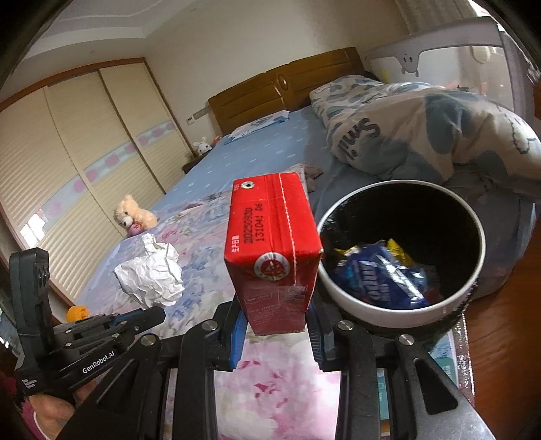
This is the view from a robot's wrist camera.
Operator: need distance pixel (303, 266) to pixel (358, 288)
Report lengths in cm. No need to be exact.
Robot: About 13 cm apart.
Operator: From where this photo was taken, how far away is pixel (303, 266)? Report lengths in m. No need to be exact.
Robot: 0.07 m.
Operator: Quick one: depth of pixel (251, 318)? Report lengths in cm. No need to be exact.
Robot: Maybe 10 cm.
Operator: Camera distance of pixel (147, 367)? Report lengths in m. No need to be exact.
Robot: The depth is 0.05 m.
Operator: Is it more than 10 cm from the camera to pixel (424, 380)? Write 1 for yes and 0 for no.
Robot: 0
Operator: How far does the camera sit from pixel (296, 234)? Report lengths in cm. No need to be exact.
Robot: Roughly 7 cm from the viewpoint.
